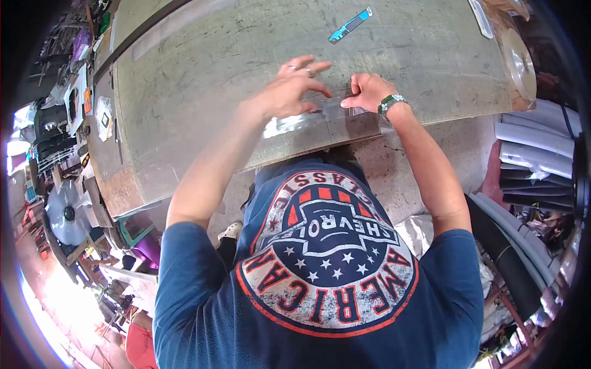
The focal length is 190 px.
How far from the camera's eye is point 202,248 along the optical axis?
0.784 feet

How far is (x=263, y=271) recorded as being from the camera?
18.7 cm

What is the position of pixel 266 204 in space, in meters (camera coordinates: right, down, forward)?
(-0.057, 0.040, 0.332)

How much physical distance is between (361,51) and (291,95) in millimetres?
243

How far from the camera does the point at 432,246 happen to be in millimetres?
243

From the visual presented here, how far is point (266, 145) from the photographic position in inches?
17.10

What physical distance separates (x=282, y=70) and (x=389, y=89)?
21.0 centimetres

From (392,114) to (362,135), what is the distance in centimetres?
13.8

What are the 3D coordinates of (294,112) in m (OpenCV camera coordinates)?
(-0.008, -0.121, 0.313)

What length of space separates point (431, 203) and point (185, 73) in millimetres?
631

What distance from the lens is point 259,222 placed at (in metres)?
0.31

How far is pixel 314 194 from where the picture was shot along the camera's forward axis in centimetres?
27.5

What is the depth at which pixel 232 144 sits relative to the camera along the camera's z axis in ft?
0.91

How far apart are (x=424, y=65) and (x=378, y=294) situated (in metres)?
0.54

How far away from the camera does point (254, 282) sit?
17.7 centimetres

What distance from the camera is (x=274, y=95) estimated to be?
0.28 meters

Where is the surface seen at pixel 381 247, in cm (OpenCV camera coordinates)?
(10.2, 8.0, 20.8)
